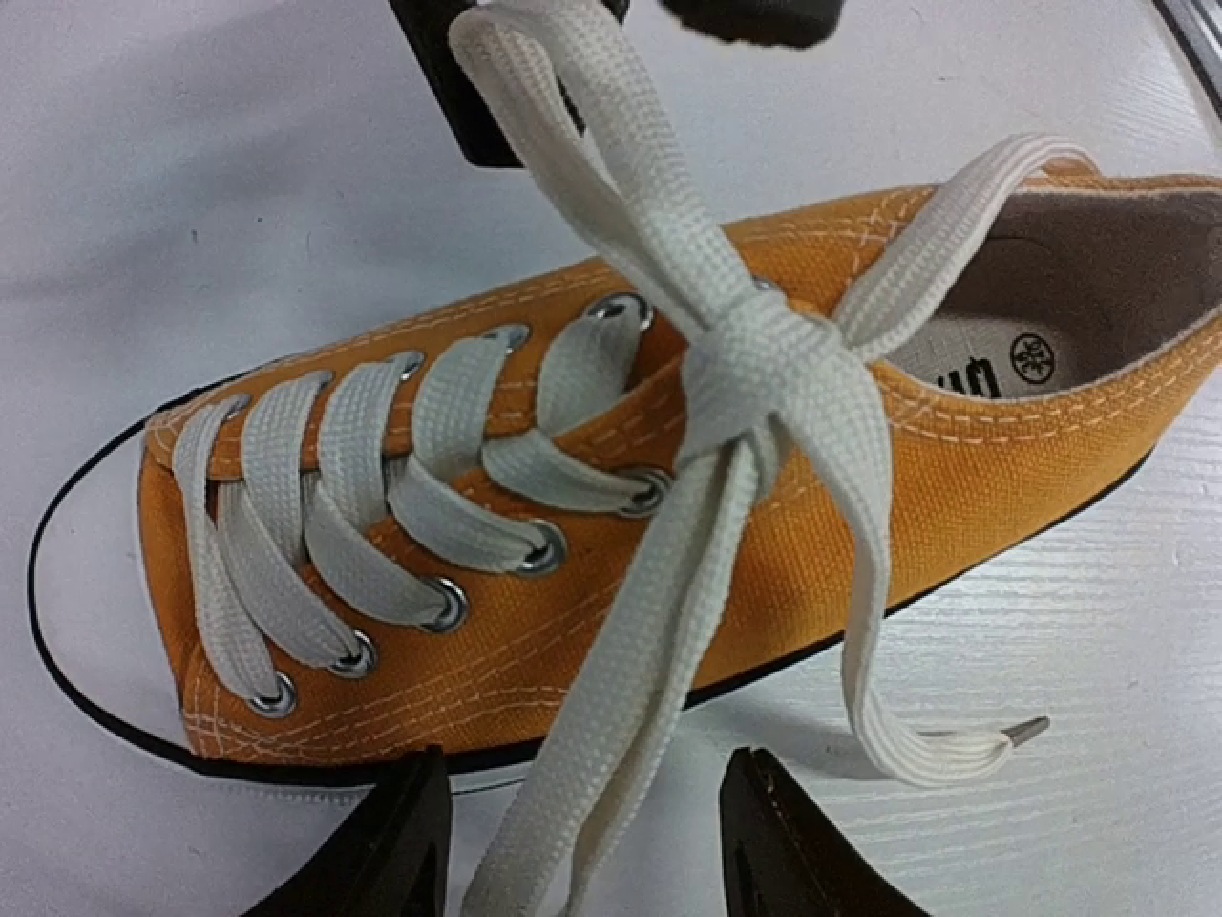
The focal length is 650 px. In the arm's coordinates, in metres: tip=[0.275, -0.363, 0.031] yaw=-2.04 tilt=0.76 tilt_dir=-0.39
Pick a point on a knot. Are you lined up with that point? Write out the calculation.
Knot: pixel (757, 358)
Where the gripper would land if lowered straight down: (596, 775)
Gap right in the picture: about 0.019 m
Gap up in the picture: about 0.045 m
Picture right, in the arm's axes = (cos(yaw), sin(yaw)) = (cos(-2.04), sin(-2.04)) = (-0.452, -0.892)
Picture up, in the arm's axes = (-sin(yaw), cos(yaw)) = (0.892, -0.452)
Move = gap right * picture right + gap up * picture up = 0.019 * (-0.452, -0.892) + 0.045 * (0.892, -0.452) = (0.032, -0.037) m
Goal = tip + move = (0.275, -0.363) + (0.032, -0.037) = (0.307, -0.400) m
Length of the move = sqrt(0.032^2 + (-0.037)^2) = 0.049 m
Lined up (within 0.02 m)? 0.049 >= 0.02, so no
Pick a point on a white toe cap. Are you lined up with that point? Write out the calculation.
White toe cap: pixel (96, 619)
Where the gripper would land if lowered straight down: (596, 775)
Gap right in the picture: about -0.090 m
Gap up in the picture: about 0.017 m
Picture right, in the arm's axes = (cos(yaw), sin(yaw)) = (cos(-2.04), sin(-2.04)) = (-0.452, -0.892)
Picture up, in the arm's axes = (-sin(yaw), cos(yaw)) = (0.892, -0.452)
Move = gap right * picture right + gap up * picture up = -0.090 * (-0.452, -0.892) + 0.017 * (0.892, -0.452) = (0.056, 0.073) m
Goal = tip + move = (0.275, -0.363) + (0.056, 0.073) = (0.331, -0.290) m
Length of the move = sqrt(0.056^2 + 0.073^2) = 0.092 m
Lined up (within 0.02 m)? 0.092 >= 0.02, so no
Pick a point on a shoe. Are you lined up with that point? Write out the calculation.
Shoe: pixel (707, 447)
Where the gripper would land if lowered straight down: (596, 775)
Gap right in the picture: about 0.014 m
Gap up in the picture: about 0.039 m
Picture right, in the arm's axes = (cos(yaw), sin(yaw)) = (cos(-2.04), sin(-2.04)) = (-0.452, -0.892)
Picture up, in the arm's axes = (-sin(yaw), cos(yaw)) = (0.892, -0.452)
Move = gap right * picture right + gap up * picture up = 0.014 * (-0.452, -0.892) + 0.039 * (0.892, -0.452) = (0.028, -0.030) m
Goal = tip + move = (0.275, -0.363) + (0.028, -0.030) = (0.303, -0.393) m
Length of the move = sqrt(0.028^2 + (-0.030)^2) = 0.041 m
Lined up (within 0.02 m)? 0.041 >= 0.02, so no
